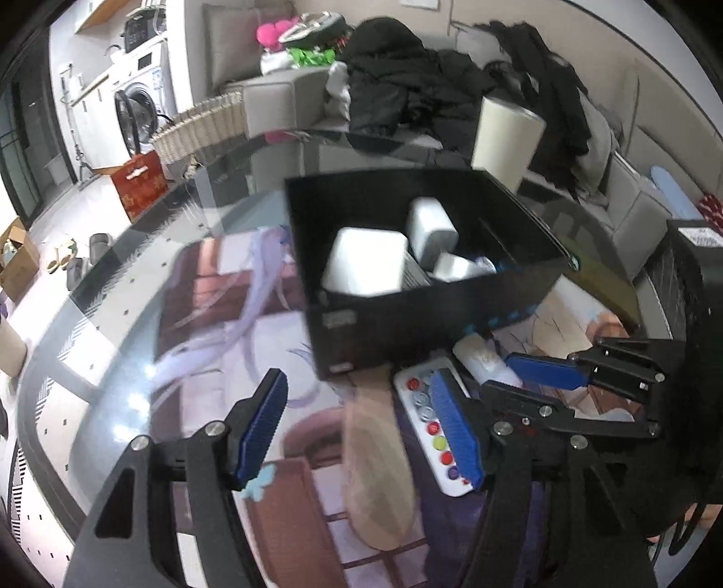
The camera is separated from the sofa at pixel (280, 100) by 23.1 inches.
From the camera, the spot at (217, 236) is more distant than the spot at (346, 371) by 3.2 inches.
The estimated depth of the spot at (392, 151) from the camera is 16.6 inches.
